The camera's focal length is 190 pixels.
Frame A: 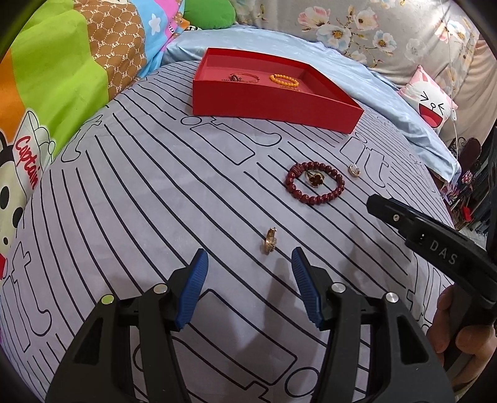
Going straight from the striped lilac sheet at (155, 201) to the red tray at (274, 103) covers 17.6cm.
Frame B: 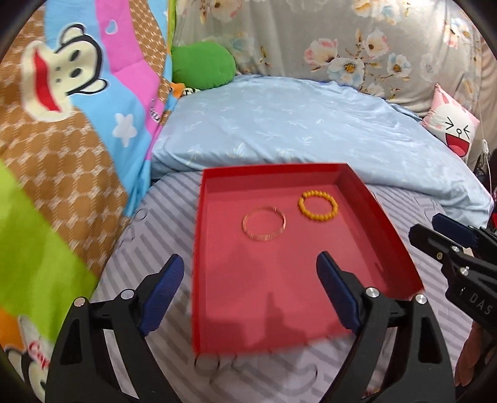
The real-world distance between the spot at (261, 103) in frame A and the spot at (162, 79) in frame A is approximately 21.8cm.
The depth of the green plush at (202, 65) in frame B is 67.3cm.
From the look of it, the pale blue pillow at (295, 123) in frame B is 43.5cm from the camera.
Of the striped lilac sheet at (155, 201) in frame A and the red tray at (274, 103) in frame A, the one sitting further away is the red tray.
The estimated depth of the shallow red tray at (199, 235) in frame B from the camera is 20.4cm.
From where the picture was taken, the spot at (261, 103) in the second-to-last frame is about 21.1cm away.
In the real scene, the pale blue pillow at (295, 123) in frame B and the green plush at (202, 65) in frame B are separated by 57.6cm, point to point.
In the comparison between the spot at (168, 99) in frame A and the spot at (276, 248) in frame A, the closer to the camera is the spot at (276, 248) in frame A.
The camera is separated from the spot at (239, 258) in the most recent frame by 22.5cm.
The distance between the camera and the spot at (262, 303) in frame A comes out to 11.3cm.
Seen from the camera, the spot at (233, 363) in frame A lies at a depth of 8.6cm.
